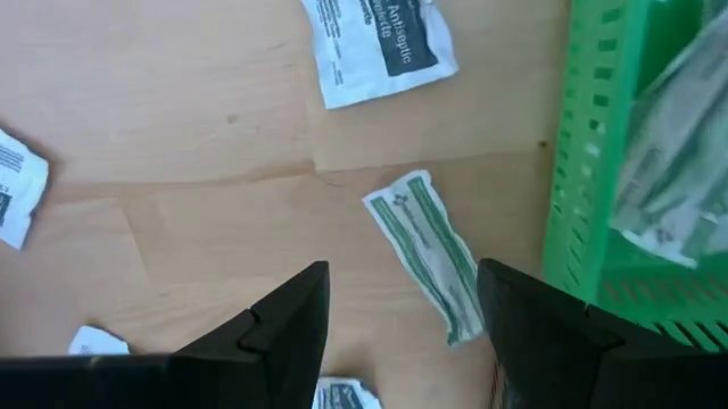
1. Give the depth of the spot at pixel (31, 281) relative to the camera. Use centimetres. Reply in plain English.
Along the camera's viewing axis, the spot at pixel (31, 281) is 18.2 cm out.
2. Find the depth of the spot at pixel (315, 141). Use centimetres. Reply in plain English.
The z-distance from the camera to the spot at pixel (315, 141) is 14.9 cm.
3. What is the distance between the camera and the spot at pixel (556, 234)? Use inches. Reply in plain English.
The spot at pixel (556, 234) is at a depth of 5.4 in.
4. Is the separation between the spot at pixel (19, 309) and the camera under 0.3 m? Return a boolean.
true
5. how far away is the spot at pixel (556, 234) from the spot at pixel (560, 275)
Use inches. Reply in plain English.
Measured point to point, the spot at pixel (560, 275) and the spot at pixel (556, 234) are 0.6 in apart.
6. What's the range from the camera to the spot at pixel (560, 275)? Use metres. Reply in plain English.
The spot at pixel (560, 275) has a depth from the camera of 0.131 m.
